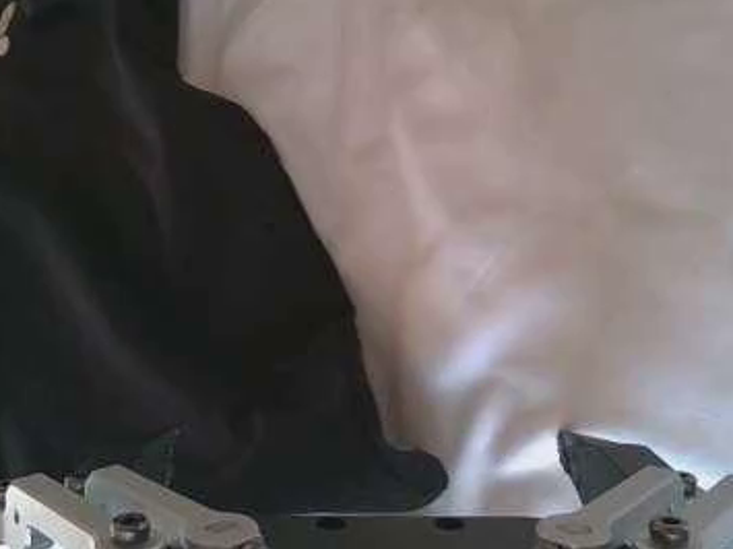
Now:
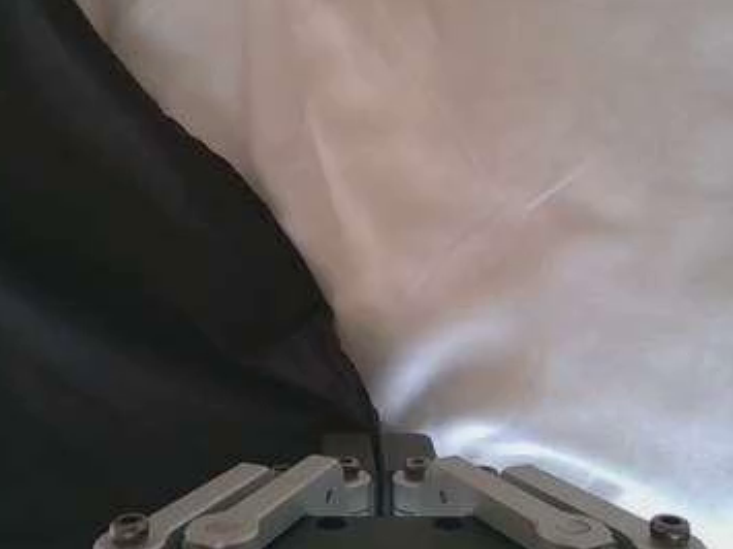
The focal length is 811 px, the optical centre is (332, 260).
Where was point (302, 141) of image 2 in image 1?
[387, 139]
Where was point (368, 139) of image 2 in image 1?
[448, 137]
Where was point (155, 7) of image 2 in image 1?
[264, 19]
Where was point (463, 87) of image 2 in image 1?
[539, 92]
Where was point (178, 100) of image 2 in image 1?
[277, 101]
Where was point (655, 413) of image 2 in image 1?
[697, 390]
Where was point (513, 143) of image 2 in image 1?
[581, 142]
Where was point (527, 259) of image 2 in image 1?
[586, 246]
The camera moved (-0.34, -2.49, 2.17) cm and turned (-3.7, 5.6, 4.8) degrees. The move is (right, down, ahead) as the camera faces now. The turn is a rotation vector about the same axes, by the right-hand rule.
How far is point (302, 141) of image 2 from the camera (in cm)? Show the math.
In image 1: (387, 139)
Lens distortion: small
Without the rotation = (387, 139) rotated by (3.7, -5.6, -4.8) degrees = (295, 84)
Disparity in y = 84 - 141 = -57 px
Pixels from centre = 84 - 260 = -176 px
Depth = (focal length · move down - pixels from centre · move ahead) / disparity = (811 · (-2.49) - (-176) · 2.17) / (-57) = (-2019.39 - (-381.92)) / (-57) = -1637.47 / (-57) = 28.7 cm
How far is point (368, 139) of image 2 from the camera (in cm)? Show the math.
In image 1: (448, 137)
Lens distortion: small
Without the rotation = (448, 137) rotated by (3.7, -5.6, -4.8) degrees = (356, 78)
Disparity in y = 78 - 139 = -61 px
Pixels from centre = 78 - 260 = -182 px
Depth = (focal length · move down - pixels from centre · move ahead) / disparity = (811 · (-2.49) - (-182) · 2.17) / (-61) = (-2019.39 - (-394.94)) / (-61) = -1624.45 / (-61) = 26.6 cm
